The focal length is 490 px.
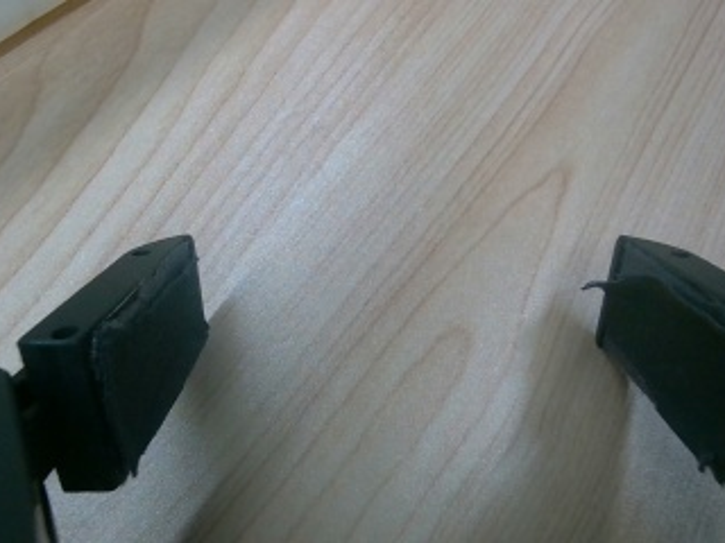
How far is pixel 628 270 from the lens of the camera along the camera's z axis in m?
0.080

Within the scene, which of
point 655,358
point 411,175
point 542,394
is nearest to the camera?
point 655,358

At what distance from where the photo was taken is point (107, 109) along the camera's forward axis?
126mm

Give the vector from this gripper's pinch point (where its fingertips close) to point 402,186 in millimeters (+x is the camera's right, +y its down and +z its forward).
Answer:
(-1, -22, 4)

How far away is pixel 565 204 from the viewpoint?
113 millimetres

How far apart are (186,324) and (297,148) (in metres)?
0.055

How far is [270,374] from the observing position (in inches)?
3.84

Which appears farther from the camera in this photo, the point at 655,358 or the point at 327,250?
the point at 327,250

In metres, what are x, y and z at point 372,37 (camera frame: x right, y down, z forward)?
(0.003, -0.065, 0.136)

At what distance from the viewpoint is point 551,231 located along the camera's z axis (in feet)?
0.362

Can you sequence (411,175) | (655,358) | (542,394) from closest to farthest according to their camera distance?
(655,358), (542,394), (411,175)

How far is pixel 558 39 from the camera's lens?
0.446 feet

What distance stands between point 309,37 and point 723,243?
4.55 inches

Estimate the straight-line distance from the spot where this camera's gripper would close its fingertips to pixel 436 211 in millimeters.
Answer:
17

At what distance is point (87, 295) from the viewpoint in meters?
0.067

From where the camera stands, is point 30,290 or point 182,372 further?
point 30,290

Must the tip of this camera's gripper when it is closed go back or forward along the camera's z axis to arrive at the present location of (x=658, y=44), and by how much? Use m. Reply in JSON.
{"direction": "forward", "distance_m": 0.024}

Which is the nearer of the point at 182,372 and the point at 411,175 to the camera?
the point at 182,372

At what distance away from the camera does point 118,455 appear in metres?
0.061

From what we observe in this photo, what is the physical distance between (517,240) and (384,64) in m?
0.061

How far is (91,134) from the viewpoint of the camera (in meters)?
0.123

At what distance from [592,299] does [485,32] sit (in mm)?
82

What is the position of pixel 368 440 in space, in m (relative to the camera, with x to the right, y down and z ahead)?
(0.001, 0.032, 0.092)

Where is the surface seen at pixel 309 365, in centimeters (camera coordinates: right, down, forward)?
(-1.1, 1.9, 9.8)

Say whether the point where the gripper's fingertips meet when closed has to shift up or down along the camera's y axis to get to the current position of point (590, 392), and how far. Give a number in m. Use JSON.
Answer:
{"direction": "down", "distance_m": 0.022}

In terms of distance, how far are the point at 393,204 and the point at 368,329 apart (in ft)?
0.100
